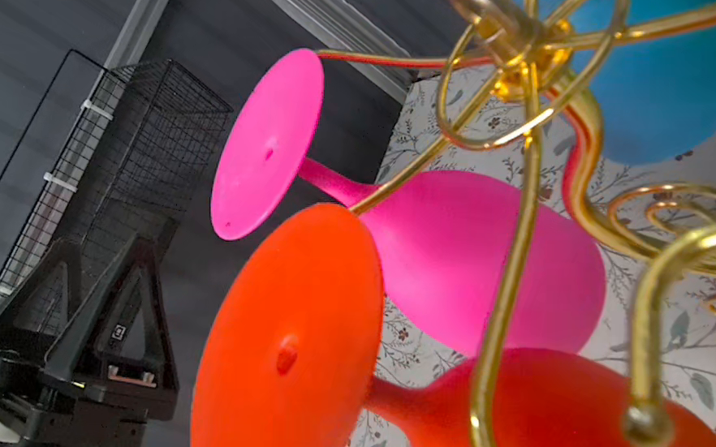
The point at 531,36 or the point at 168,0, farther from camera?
point at 168,0
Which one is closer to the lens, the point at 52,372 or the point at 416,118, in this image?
point at 52,372
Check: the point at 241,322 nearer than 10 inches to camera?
yep
